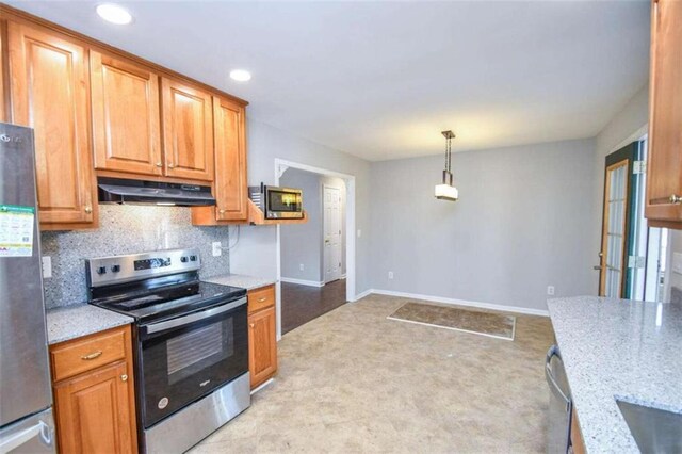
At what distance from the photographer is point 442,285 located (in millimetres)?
5234

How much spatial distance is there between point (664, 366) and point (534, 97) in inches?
87.8

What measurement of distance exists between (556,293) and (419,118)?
321 centimetres

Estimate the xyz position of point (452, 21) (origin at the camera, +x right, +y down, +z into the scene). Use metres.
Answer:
(0.57, -1.05, 1.64)

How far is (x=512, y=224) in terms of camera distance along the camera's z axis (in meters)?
4.69

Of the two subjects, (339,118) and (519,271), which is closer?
(339,118)

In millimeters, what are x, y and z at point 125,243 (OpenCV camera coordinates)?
(-1510, 116, 2252)

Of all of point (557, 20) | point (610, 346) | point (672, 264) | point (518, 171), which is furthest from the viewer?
point (518, 171)

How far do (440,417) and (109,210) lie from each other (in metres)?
2.73

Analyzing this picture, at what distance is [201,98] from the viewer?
2418mm

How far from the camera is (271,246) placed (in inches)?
139

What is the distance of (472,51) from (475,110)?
1158 mm

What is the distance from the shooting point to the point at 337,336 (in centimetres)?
379

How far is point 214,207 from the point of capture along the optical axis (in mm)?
2551

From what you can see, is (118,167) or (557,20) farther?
(118,167)

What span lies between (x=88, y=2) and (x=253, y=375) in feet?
8.15

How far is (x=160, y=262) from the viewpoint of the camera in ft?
7.81

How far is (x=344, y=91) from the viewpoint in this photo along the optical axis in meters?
2.55

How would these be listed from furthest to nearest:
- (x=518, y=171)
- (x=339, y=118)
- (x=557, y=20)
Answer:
1. (x=518, y=171)
2. (x=339, y=118)
3. (x=557, y=20)

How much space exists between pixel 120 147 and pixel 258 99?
3.85ft

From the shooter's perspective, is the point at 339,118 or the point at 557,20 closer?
the point at 557,20

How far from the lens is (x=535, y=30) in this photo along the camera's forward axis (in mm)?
1716

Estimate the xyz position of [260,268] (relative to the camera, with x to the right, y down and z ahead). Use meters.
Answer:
(-0.85, 0.43, 3.41)
